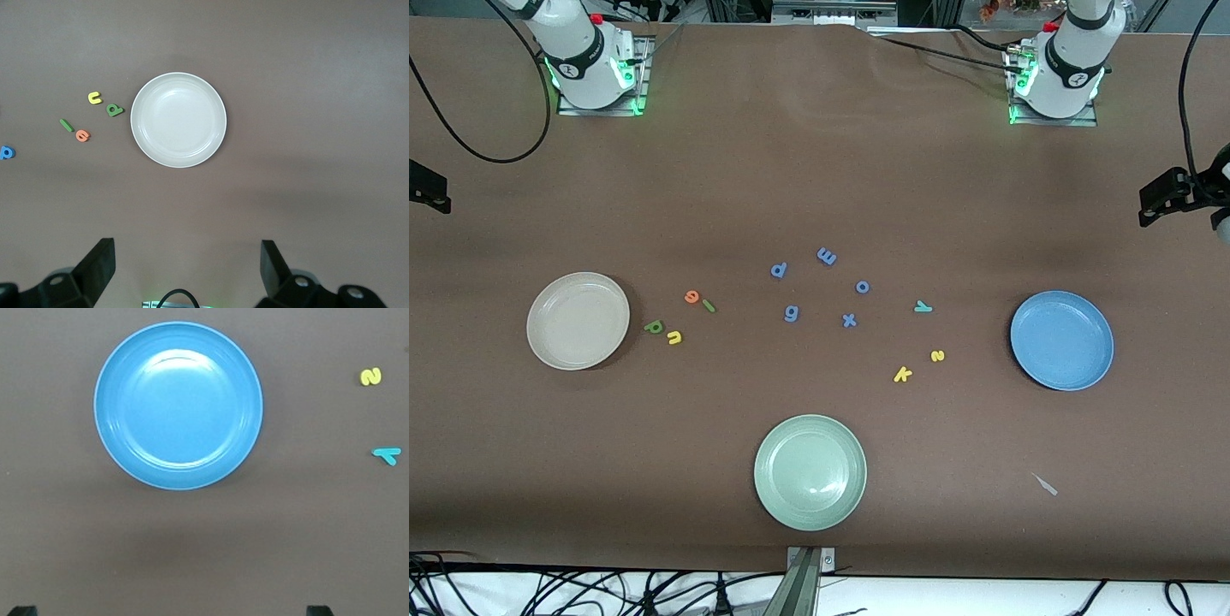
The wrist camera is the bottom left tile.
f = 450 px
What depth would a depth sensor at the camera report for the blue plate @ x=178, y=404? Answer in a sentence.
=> In camera coordinates, the blue plate @ x=178, y=404 has a depth of 21.5 inches.
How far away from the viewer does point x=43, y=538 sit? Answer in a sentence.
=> Point x=43, y=538 sits 22.7 inches from the camera.
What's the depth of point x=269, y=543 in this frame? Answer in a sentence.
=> Measured from the camera, point x=269, y=543 is 23.2 inches away.
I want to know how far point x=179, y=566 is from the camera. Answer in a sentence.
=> The camera is separated from point x=179, y=566 by 23.2 inches.
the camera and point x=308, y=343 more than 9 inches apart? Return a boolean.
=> True
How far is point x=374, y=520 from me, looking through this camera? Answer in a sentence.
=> From the viewpoint of this photo, point x=374, y=520 is 23.1 inches away.
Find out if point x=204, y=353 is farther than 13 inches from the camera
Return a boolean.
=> True
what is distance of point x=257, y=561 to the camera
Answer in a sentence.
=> From the viewpoint of this photo, point x=257, y=561 is 23.3 inches away.
